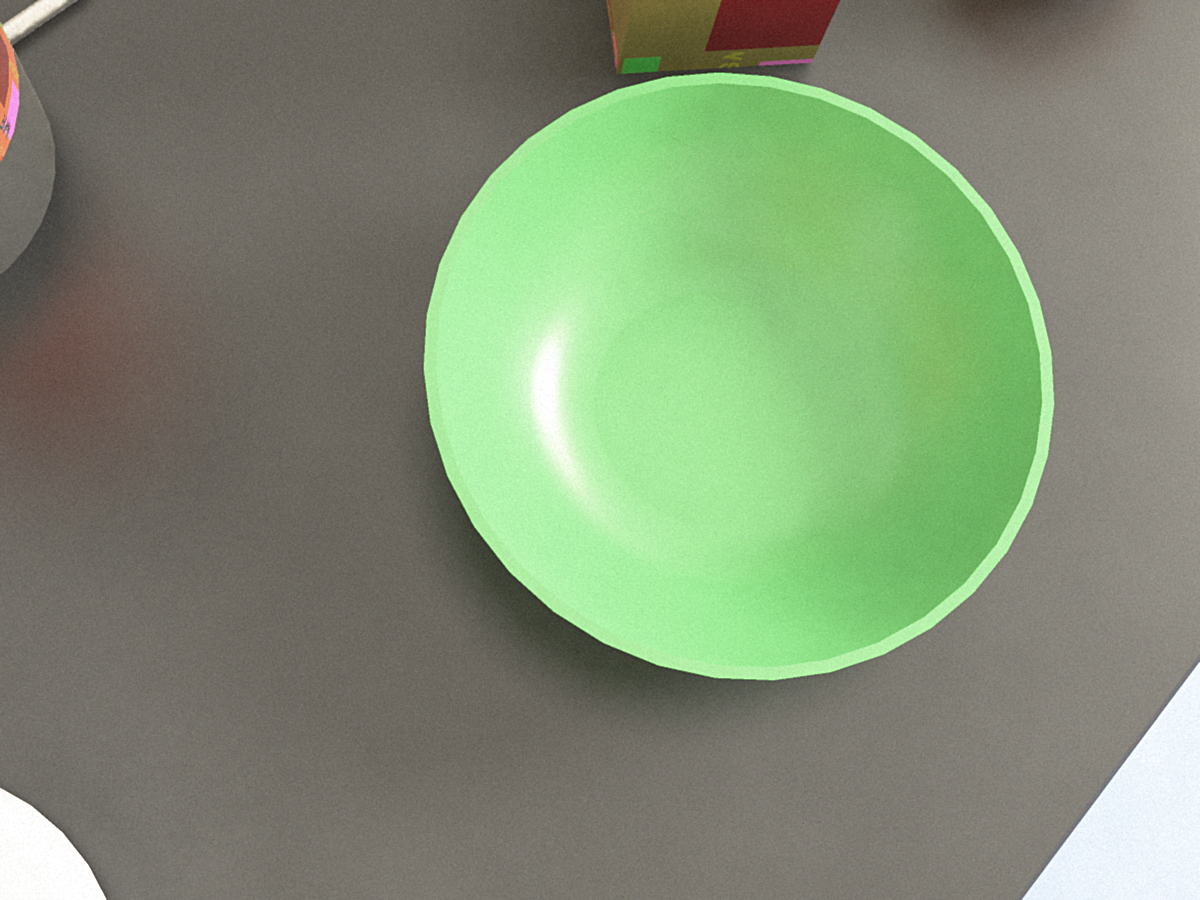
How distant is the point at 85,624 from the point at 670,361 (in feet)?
0.55

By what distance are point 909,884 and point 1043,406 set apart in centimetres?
12.8

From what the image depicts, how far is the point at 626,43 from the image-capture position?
17.29 inches

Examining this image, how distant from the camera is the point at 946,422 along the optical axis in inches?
16.47

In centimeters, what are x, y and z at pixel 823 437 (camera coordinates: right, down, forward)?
(6.1, -0.3, 42.9)

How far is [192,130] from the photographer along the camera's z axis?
0.44 metres

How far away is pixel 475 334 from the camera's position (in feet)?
1.32

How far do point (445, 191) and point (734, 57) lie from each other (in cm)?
9.4

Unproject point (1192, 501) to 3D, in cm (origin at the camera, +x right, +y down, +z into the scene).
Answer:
(16.7, 1.4, 43.9)

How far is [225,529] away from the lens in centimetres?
40.9

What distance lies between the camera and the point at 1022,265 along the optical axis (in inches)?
15.94

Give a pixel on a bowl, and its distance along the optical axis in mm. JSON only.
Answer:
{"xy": [738, 376], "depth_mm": 431}

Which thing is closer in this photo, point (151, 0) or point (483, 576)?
point (483, 576)

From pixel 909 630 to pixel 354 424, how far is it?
156mm

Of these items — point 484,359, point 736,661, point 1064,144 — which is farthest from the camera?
point 1064,144

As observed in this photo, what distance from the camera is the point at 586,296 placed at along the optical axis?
1.407ft

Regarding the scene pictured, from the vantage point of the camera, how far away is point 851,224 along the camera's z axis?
43.0 cm

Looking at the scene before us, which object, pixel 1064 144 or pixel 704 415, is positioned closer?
pixel 704 415
